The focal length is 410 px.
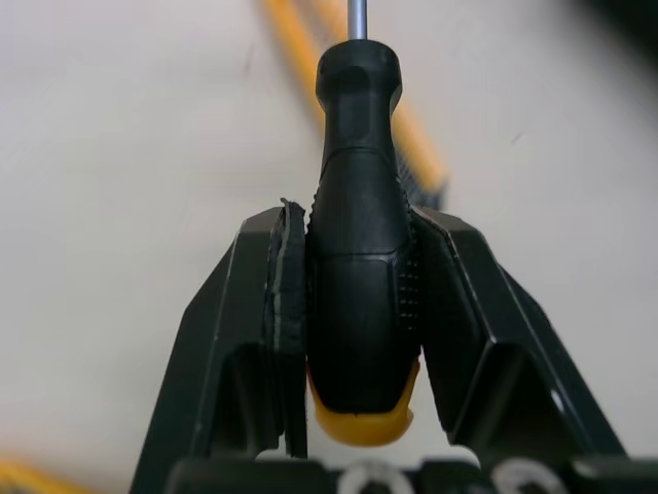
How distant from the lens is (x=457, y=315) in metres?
0.064

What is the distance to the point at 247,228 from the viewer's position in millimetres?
75

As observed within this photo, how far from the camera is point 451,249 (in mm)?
68

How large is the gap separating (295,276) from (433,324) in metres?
0.027

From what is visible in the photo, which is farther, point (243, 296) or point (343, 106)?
point (343, 106)

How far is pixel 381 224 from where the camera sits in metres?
0.078

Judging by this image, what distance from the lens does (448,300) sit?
0.217ft

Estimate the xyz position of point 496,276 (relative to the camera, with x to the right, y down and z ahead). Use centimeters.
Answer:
(2.6, 0.5, 6.4)

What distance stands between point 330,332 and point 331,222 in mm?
22

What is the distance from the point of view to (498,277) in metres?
0.064

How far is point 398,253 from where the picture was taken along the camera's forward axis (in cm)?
7.5

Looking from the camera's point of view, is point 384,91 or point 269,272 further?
point 384,91

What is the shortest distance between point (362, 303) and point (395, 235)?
0.57 inches

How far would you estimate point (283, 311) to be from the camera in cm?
6.1

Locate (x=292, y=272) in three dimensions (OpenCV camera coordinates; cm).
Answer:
(-0.6, 0.4, 6.7)

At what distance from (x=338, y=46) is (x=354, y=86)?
0.013 meters

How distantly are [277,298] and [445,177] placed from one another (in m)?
0.128

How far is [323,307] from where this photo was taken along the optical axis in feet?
0.246

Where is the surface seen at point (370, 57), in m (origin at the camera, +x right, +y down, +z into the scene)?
(0.009, -0.044, 0.092)

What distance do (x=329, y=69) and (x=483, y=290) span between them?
63mm
